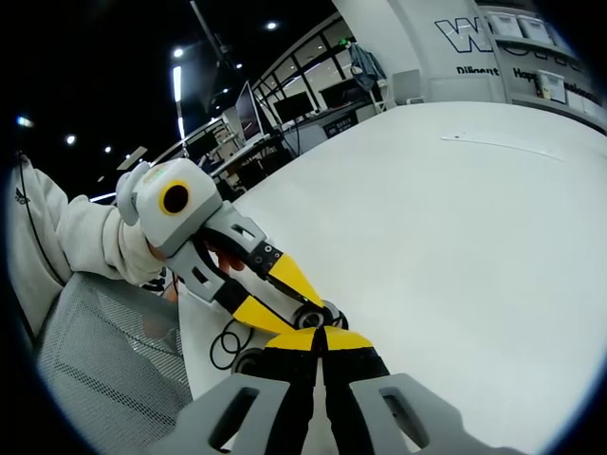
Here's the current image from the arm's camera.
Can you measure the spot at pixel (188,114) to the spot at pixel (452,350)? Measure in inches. It's about 212.5 inches.
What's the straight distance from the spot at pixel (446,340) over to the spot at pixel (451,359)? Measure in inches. The distance is about 0.6 inches.
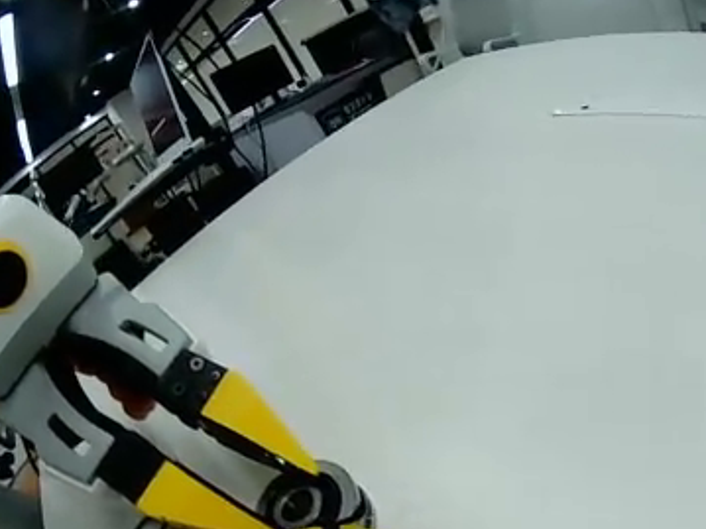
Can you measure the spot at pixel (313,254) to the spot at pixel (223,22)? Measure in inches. It's about 194.6 inches.
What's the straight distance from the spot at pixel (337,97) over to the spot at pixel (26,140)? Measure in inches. The distance is about 167.5 inches.
